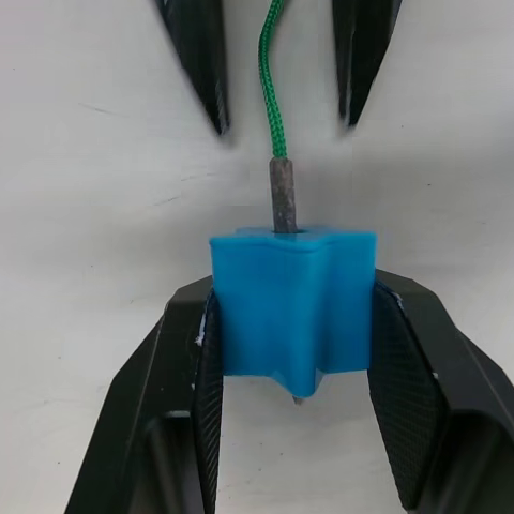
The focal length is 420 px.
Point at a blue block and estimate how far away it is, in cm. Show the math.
Location: (293, 291)
Endpoints: (221, 312), (371, 312)
Apparent size = 371 - 221 = 150 px
True size ≈ 2.9 cm
Distance from the camera = focal length · true size / apparent size = 420 · 2.9 / 150 = 8.1 cm
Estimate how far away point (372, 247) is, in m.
0.08
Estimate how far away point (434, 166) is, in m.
0.10
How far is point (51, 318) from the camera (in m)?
0.10
